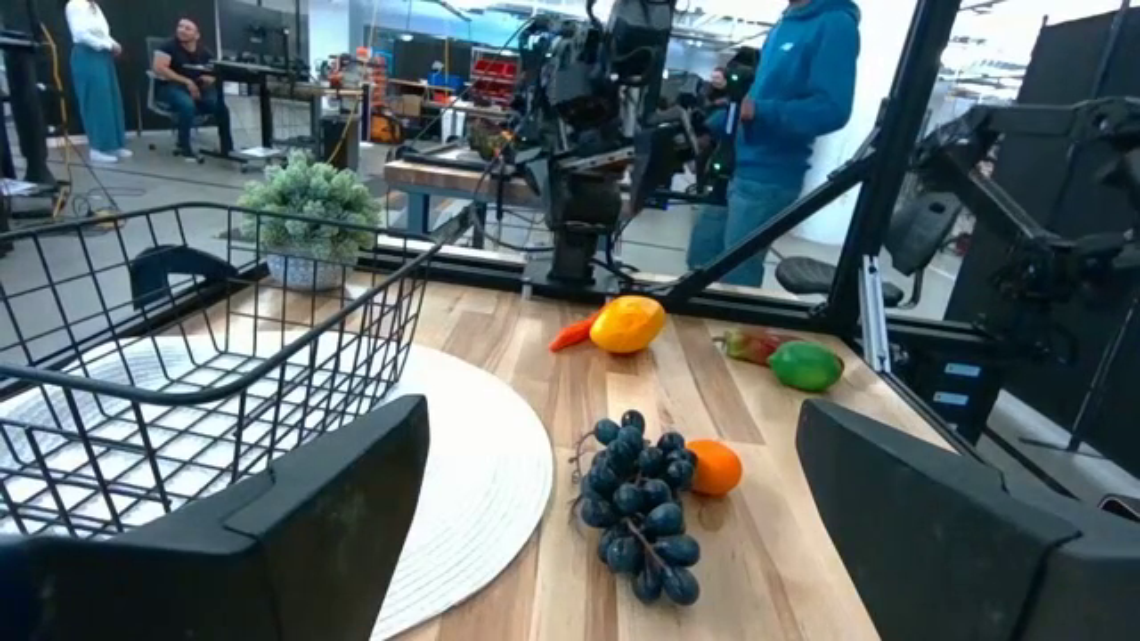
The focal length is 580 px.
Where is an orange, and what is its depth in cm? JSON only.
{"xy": [718, 462], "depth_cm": 39.7}
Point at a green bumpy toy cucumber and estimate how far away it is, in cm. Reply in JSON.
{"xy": [806, 364], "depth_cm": 58.5}
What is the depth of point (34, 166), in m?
3.525
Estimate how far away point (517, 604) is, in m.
0.298
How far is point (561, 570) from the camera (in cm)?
32.4
